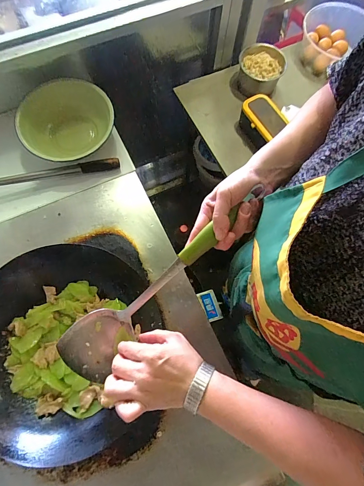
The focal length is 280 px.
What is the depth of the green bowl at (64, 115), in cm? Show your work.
Opposite edges: (14, 120), (114, 120)
True span ≈ 26.0 cm
Span in pixels = 114 − 14 = 100 px
Depth = focal length × true span ÷ span in pixels = 280 × 26.0 ÷ 100 = 72.8 cm
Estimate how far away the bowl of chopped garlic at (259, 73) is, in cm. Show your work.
Opposite edges: (262, 43), (262, 94)
True span ≈ 15.5 cm
Span in pixels = 94 − 43 = 51 px
Depth = focal length × true span ÷ span in pixels = 280 × 15.5 ÷ 51 = 85.1 cm
